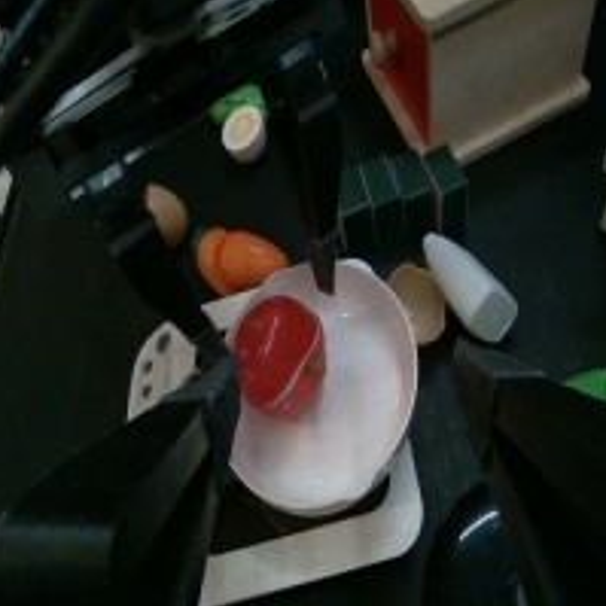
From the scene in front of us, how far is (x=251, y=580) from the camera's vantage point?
0.775 feet

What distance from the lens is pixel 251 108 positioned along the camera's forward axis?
40.3cm

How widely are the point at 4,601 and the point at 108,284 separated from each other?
1.108 feet

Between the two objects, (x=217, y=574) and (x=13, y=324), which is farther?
(x=13, y=324)

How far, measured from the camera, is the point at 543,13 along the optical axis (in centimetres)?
30.5

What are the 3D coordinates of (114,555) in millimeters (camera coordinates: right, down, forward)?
(-28, 28, 72)

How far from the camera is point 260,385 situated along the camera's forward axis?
22.7cm

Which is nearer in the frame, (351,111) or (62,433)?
(62,433)

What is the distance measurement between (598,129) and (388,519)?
27.2 cm

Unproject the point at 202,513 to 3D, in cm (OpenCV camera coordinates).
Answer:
(-2.4, 3.8, 11.6)

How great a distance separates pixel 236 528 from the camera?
0.254m

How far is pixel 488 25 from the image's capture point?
0.299 metres

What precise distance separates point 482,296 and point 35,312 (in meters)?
0.340

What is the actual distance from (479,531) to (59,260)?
366mm

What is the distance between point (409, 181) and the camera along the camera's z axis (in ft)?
1.023

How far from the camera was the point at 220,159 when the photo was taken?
42.7 cm

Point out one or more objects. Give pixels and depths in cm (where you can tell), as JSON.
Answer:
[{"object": "apple", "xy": [278, 354], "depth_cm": 22.8}, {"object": "bowl", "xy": [357, 440]}]

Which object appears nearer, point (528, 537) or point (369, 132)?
point (528, 537)
